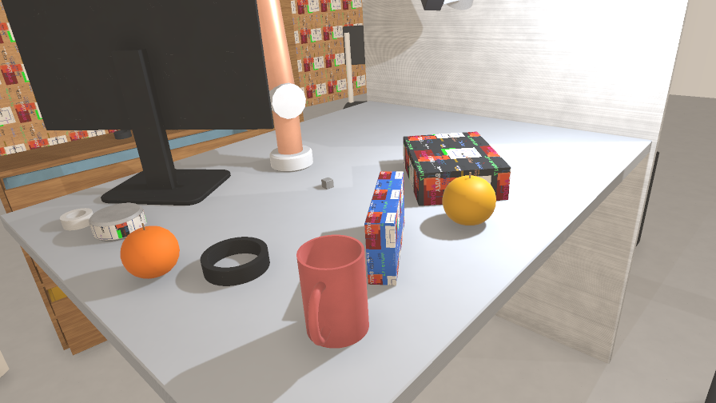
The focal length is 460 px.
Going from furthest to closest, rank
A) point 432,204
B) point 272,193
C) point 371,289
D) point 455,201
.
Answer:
point 272,193 > point 432,204 > point 455,201 > point 371,289

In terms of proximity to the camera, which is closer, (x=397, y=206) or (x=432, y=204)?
(x=397, y=206)

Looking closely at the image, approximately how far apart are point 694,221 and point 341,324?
7.127 feet

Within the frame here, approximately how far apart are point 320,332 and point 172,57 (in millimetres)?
615

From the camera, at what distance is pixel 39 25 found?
2.868 ft

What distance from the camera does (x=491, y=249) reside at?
0.679 m

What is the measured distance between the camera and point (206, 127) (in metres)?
0.898

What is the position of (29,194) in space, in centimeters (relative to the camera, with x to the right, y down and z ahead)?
(-86.7, -1.8, 122.7)

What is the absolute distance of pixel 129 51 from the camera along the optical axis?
833 mm

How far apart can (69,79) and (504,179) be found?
85.0 cm

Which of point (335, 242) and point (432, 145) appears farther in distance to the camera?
point (432, 145)

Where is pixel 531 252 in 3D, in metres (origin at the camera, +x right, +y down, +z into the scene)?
(0.249, 0.073, 0.665)

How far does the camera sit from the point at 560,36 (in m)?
1.122

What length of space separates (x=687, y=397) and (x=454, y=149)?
3.187 ft

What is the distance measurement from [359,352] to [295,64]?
2.577 metres

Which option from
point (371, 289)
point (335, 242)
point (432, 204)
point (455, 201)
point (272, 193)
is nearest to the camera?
point (335, 242)

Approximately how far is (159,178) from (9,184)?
740 mm

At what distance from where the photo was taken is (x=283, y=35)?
92.8 cm

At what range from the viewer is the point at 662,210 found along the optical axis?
2164mm

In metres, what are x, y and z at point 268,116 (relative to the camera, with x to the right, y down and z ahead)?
(-0.167, -0.158, 0.864)

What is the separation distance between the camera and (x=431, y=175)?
2.626 feet

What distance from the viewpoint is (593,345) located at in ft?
4.435
